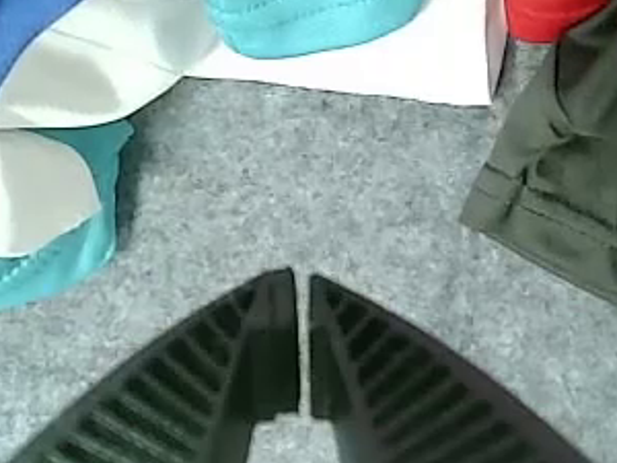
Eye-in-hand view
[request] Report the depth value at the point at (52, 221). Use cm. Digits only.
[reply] 24.3
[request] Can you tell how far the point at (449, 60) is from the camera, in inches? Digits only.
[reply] 9.3
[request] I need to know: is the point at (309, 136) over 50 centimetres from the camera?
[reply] No
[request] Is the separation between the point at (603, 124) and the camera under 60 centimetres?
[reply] Yes
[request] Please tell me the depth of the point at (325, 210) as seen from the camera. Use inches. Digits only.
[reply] 10.5
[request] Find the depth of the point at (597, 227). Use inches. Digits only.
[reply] 9.7
